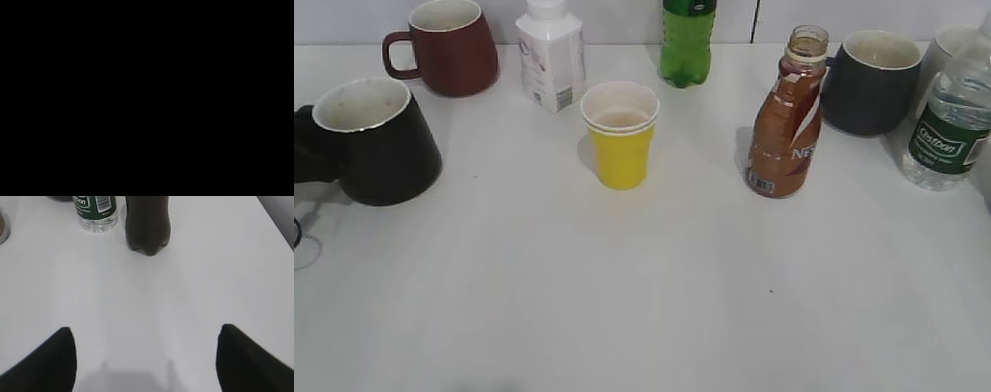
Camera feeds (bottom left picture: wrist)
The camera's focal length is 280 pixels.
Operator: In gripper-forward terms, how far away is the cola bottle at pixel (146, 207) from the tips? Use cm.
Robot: 21.6
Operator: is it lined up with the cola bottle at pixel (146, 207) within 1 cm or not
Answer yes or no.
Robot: No
